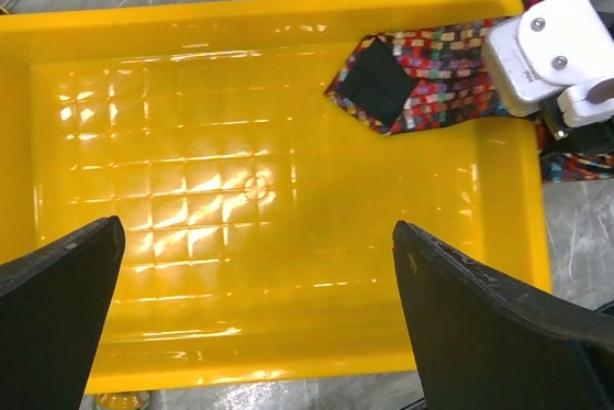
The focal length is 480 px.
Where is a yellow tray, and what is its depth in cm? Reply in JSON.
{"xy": [152, 115], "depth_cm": 36.5}
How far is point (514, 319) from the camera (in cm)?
7.5
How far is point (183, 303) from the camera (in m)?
0.359
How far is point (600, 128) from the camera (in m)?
0.243
